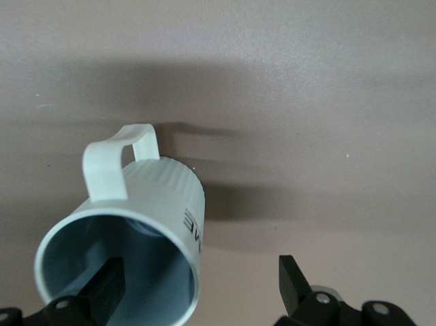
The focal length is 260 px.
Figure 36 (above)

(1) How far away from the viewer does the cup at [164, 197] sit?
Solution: Looks like 146mm.
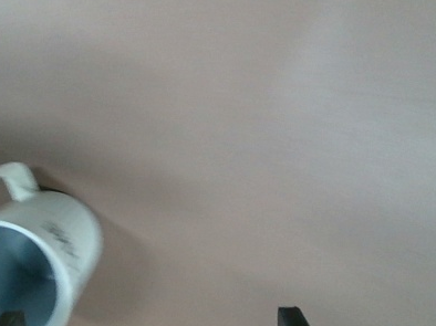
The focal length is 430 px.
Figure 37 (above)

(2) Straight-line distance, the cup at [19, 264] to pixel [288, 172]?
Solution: Roughly 218mm in a straight line.
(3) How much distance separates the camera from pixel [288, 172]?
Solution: About 328mm.
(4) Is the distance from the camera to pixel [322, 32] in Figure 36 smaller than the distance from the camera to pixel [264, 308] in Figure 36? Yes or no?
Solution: Yes
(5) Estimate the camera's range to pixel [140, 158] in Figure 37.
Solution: It's roughly 323mm from the lens.
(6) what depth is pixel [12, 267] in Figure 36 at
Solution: It's about 241mm away.
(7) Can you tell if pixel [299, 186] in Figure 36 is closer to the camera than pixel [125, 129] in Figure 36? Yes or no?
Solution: No
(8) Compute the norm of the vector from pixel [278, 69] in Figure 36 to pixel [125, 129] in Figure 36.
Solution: approx 114mm
